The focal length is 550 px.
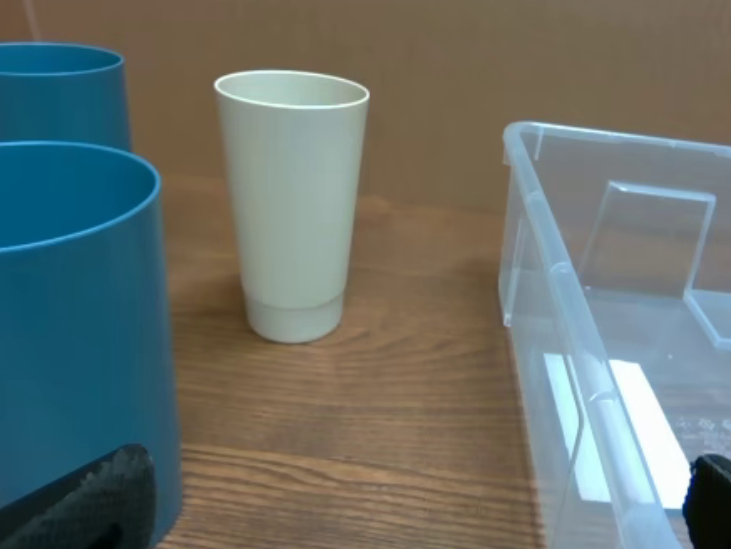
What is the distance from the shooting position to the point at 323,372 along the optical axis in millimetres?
362

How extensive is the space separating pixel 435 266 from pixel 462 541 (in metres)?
0.269

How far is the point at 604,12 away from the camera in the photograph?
492mm

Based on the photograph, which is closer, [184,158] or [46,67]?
[46,67]

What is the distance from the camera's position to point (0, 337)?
16.7 centimetres

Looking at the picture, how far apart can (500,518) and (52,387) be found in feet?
0.688

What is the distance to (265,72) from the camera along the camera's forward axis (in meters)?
0.357

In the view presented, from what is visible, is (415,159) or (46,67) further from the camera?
(415,159)

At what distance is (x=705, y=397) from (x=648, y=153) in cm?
18.2

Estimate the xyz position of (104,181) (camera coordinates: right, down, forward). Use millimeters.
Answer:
(-102, -37, 226)

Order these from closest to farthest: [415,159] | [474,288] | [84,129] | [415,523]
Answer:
[415,523] < [84,129] < [474,288] < [415,159]

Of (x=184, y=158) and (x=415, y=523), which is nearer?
(x=415, y=523)

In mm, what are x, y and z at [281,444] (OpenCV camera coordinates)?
(-46, 95, 309)

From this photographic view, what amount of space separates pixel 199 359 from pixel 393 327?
0.448 ft

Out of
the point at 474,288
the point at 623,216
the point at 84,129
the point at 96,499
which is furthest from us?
the point at 474,288

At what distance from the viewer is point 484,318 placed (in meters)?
0.423

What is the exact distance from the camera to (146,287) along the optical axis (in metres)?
0.194

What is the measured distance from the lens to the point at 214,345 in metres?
0.382

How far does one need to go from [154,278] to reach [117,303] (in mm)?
19

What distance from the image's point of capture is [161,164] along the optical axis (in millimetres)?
646

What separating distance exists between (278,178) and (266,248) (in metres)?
0.051

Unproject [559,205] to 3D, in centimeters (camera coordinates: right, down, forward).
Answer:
(15.4, -5.5, 41.9)

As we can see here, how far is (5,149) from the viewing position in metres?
0.219
